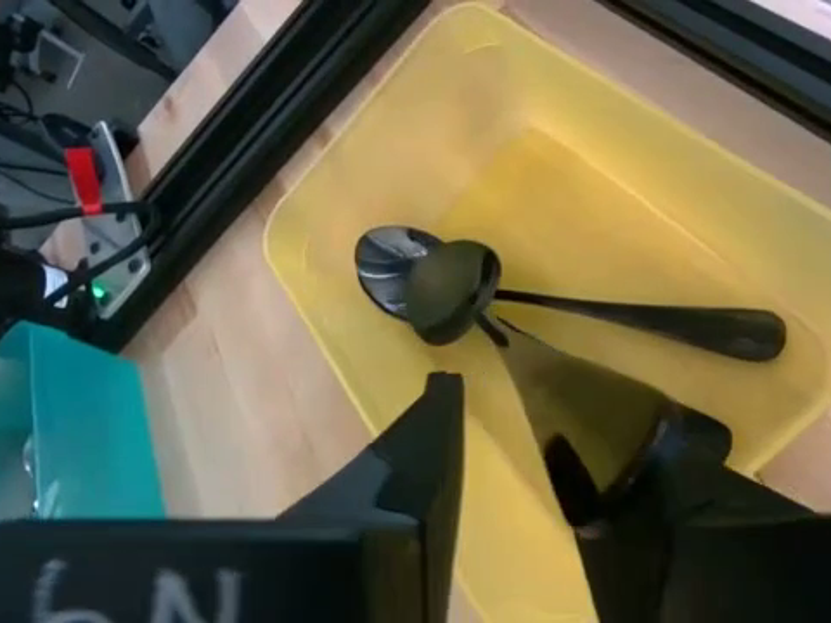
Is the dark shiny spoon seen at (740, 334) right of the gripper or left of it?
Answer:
right
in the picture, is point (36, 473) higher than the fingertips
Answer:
no
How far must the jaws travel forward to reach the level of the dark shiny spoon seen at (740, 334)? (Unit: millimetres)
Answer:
approximately 73 mm
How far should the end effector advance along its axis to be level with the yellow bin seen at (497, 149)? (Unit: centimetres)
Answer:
approximately 17.6 cm
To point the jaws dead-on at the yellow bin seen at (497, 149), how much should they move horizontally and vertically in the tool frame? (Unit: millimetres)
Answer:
right: 4 mm, up: 32 mm
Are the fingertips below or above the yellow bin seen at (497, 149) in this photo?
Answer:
below
